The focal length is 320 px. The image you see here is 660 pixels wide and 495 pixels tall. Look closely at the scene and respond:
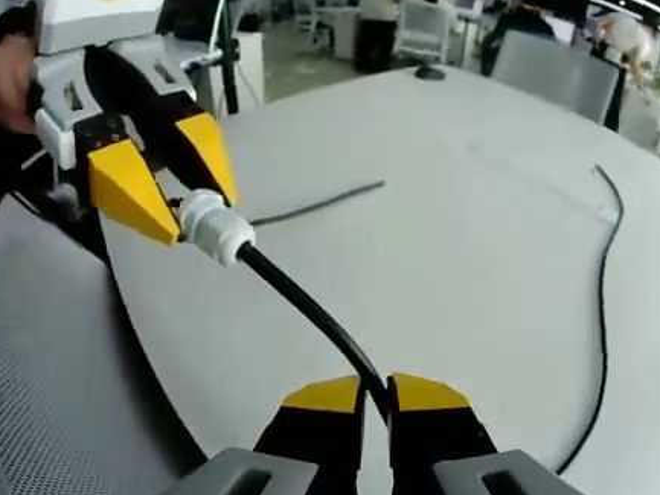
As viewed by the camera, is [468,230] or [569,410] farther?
[468,230]

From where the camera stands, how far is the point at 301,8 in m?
4.01

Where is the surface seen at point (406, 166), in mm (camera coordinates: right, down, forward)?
(118, -125, 480)

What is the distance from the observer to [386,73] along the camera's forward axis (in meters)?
0.89

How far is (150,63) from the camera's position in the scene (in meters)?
0.14

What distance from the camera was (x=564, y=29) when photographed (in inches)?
82.10

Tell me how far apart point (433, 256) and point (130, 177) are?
0.31 metres

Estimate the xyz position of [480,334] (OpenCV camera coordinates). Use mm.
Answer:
(139, 84, 272)

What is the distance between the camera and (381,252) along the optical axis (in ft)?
1.16

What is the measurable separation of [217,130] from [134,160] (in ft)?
0.15

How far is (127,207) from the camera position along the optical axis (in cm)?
10.4

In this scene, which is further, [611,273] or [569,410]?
[611,273]

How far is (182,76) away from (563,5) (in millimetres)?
3970

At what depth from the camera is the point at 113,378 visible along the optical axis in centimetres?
23.8

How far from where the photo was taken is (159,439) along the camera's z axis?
21.1cm

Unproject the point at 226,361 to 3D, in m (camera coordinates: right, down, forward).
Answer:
(-0.093, 0.102, 0.264)

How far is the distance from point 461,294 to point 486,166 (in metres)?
0.29

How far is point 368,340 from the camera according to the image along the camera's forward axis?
0.28 metres

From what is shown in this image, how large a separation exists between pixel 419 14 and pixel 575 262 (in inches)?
109.69

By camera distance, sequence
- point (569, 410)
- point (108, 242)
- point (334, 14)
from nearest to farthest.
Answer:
point (569, 410) → point (108, 242) → point (334, 14)

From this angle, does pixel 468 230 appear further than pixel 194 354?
Yes

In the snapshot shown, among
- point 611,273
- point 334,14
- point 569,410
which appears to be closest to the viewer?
point 569,410

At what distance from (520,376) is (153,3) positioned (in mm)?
387
